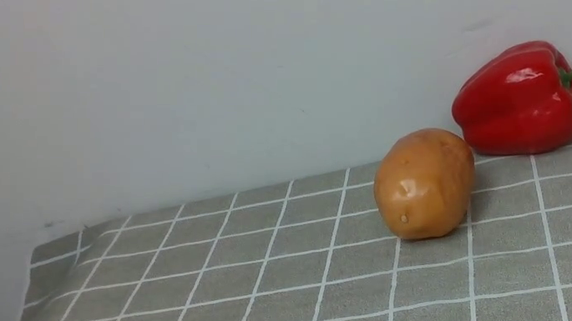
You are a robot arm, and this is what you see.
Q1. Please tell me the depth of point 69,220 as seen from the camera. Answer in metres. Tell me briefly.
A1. 0.674 meters from the camera.

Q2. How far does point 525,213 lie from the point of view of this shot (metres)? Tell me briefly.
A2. Somewhere near 0.463 meters.

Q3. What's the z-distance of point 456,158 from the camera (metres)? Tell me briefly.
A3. Maybe 0.471 meters.

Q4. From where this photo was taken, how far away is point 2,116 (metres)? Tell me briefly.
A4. Point 2,116 sits about 0.631 meters away.

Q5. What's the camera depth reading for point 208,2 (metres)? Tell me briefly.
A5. I'd say 0.563 meters.

